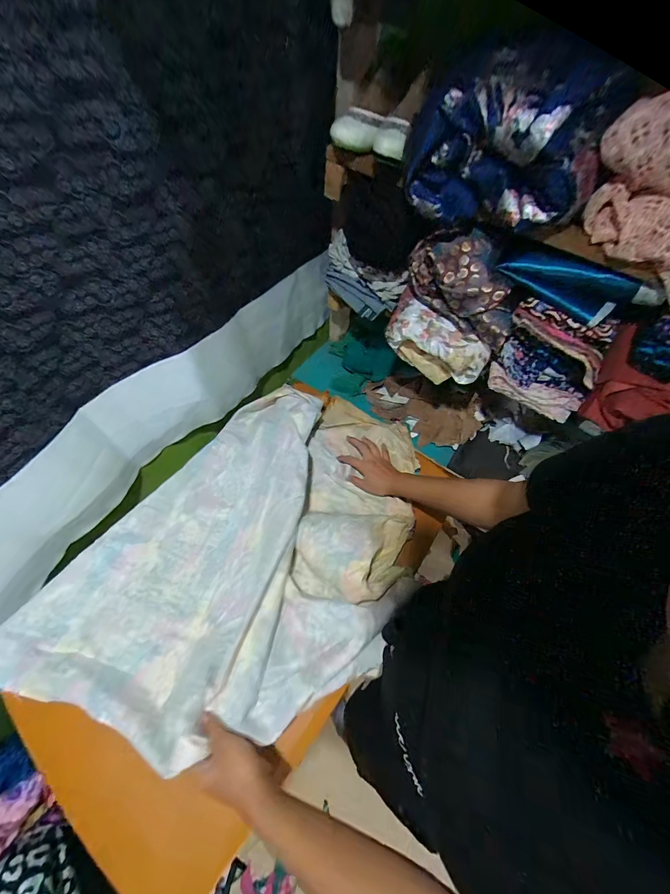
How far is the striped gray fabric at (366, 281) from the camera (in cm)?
73.1
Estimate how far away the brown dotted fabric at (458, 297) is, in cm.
57.6
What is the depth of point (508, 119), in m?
0.373
